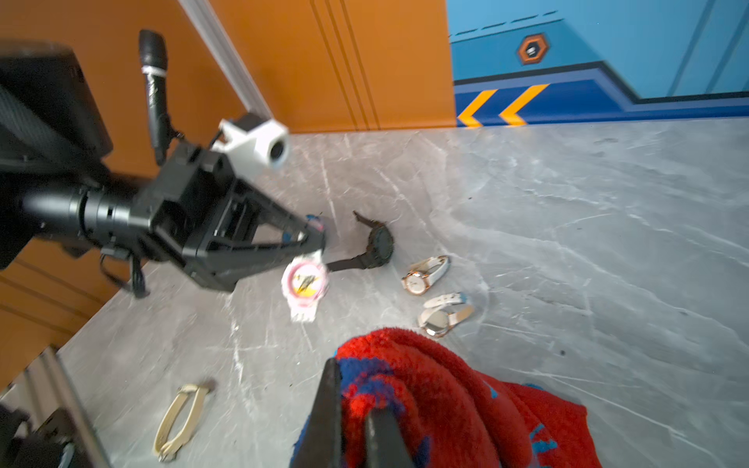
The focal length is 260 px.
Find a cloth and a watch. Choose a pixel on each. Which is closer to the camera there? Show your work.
Cloth: pixel (419, 387), depth ≈ 8.4 cm
Watch: pixel (425, 272), depth ≈ 36.1 cm
Depths: 8.4 < 36.1
Closer to the camera: cloth
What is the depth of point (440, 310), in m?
0.316
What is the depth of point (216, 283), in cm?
19.1
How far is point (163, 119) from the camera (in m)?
0.533
